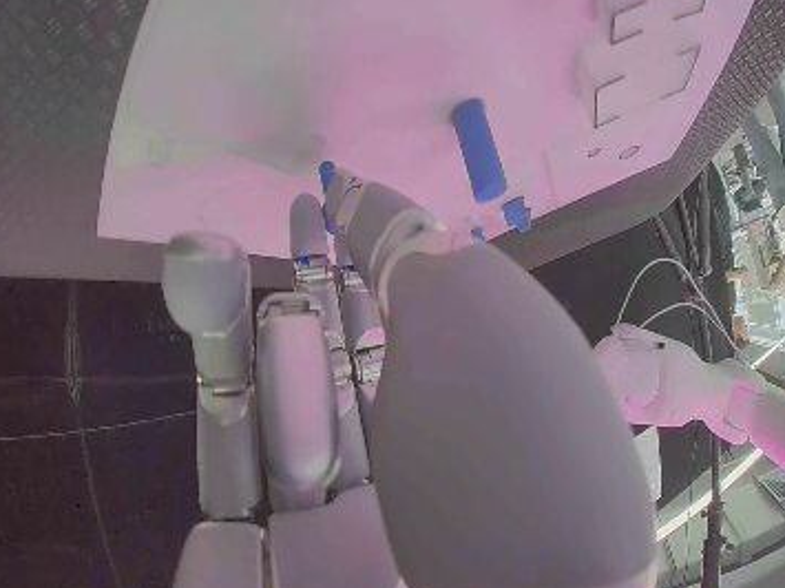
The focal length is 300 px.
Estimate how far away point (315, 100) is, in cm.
11.8
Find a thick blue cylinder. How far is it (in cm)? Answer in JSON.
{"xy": [467, 118], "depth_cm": 13.3}
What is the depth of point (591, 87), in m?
0.128
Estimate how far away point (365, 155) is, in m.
0.166
